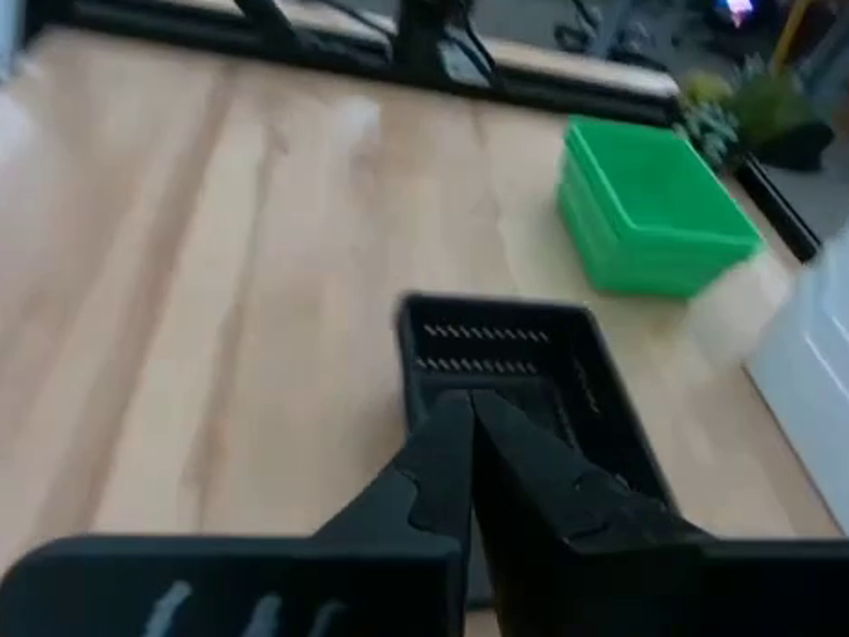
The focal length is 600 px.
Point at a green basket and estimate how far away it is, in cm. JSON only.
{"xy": [673, 208], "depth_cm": 50.0}
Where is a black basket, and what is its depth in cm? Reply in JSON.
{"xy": [519, 347], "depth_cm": 33.9}
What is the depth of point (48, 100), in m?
0.48
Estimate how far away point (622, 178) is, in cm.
52.2
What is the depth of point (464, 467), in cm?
7.4
